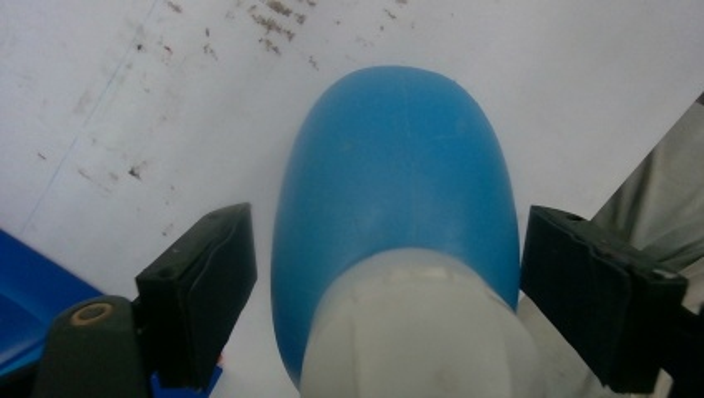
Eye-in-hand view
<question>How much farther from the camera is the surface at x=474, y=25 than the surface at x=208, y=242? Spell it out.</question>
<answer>Five inches.</answer>
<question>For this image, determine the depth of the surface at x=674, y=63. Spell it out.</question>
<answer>Nine inches.</answer>
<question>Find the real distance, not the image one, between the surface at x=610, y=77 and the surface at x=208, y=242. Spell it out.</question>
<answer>Ten inches.</answer>
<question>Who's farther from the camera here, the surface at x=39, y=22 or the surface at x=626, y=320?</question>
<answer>The surface at x=39, y=22.</answer>
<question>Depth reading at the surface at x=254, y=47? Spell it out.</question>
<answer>Eight inches.</answer>
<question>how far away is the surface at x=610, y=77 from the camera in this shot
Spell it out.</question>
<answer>Nine inches.</answer>
